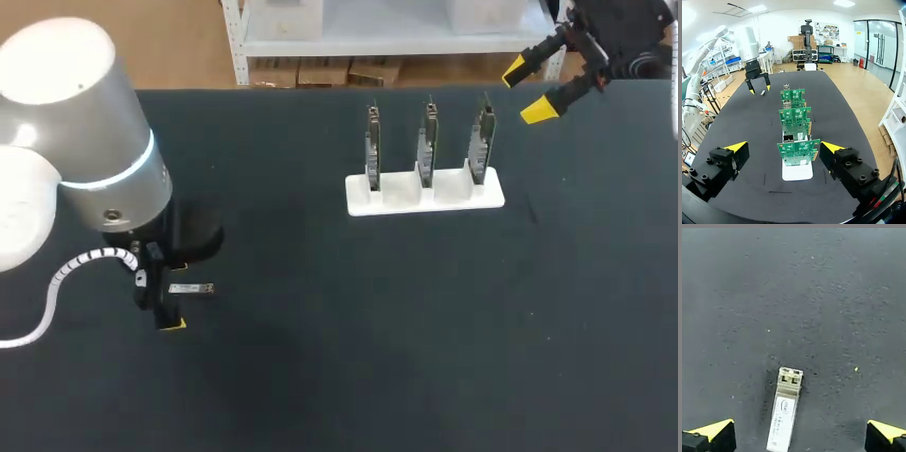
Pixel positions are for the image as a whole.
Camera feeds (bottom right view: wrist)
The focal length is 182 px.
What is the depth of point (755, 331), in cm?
11.7
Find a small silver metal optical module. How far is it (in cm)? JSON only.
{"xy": [784, 423], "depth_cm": 10.5}
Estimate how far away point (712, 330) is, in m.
0.120
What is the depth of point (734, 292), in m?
0.121
